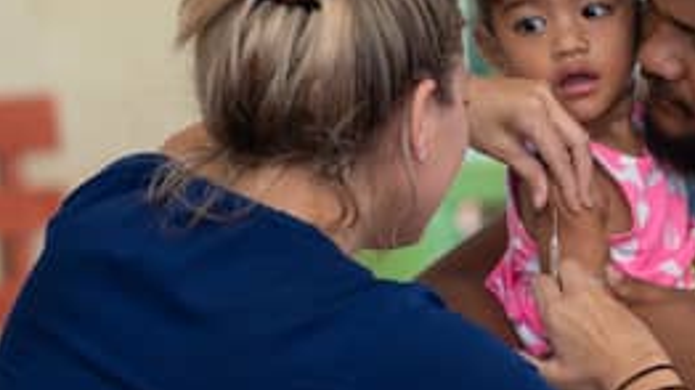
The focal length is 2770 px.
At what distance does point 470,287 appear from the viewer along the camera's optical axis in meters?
2.57

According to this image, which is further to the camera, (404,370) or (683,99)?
(683,99)

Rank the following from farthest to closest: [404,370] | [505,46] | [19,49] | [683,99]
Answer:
[19,49] → [505,46] → [683,99] → [404,370]

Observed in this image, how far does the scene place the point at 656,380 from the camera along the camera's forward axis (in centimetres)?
204

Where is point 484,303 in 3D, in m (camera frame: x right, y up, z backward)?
(0.13, -0.10, -2.55)

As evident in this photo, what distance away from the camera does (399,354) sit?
1894mm

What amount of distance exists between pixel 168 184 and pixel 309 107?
0.12 m

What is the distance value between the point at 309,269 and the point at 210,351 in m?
0.09

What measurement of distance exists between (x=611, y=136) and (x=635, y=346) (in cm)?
59

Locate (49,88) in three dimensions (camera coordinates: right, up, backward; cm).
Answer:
(-57, 20, -529)

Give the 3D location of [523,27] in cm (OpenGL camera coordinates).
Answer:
(17, 16, -268)

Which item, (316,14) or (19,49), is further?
(19,49)

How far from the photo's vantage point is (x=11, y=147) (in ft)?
16.6

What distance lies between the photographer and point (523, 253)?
8.23 ft

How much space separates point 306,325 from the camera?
192 centimetres

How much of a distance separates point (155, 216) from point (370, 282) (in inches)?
7.4

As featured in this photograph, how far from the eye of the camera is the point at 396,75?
2078mm

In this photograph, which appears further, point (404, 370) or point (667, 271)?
point (667, 271)

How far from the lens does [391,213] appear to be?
83.8 inches

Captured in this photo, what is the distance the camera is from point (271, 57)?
2.04 m

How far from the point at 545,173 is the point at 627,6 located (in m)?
0.30

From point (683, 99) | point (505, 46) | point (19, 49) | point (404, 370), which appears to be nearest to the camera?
point (404, 370)

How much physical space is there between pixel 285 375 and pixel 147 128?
345 cm
